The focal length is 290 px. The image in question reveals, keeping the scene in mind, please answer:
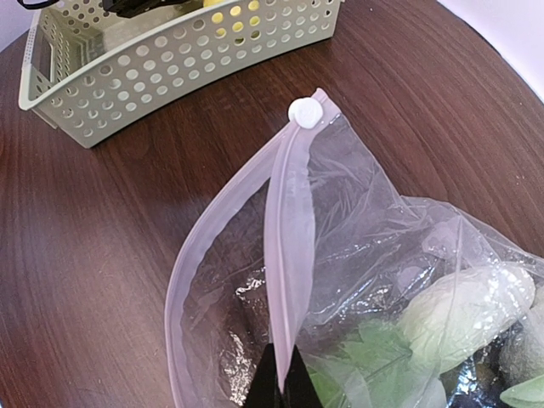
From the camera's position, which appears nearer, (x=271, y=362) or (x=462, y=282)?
(x=271, y=362)

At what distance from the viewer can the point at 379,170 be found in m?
0.211

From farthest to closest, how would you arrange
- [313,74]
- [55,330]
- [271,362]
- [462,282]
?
[313,74]
[55,330]
[462,282]
[271,362]

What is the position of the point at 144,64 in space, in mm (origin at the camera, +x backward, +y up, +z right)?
(-182, 102, -97)

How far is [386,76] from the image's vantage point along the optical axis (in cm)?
24.4

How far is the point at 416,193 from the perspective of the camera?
0.671ft

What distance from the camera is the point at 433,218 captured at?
0.643 ft

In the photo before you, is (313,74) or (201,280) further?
(313,74)

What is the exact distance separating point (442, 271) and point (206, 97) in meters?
0.238

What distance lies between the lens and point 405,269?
0.601 feet

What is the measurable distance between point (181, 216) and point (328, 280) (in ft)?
0.371

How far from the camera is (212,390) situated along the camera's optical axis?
16.2 cm

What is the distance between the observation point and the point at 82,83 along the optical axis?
0.160 meters

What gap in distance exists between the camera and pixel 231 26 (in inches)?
7.75

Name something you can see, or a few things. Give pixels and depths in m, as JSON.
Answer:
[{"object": "zip-top bag", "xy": [382, 230], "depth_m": 0.194}, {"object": "worktop", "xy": [103, 221], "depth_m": 0.203}]

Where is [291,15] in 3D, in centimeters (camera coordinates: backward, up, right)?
(-21.5, 16.2, 1.3)

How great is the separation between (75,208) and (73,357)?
0.409ft

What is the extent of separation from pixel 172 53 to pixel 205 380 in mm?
235
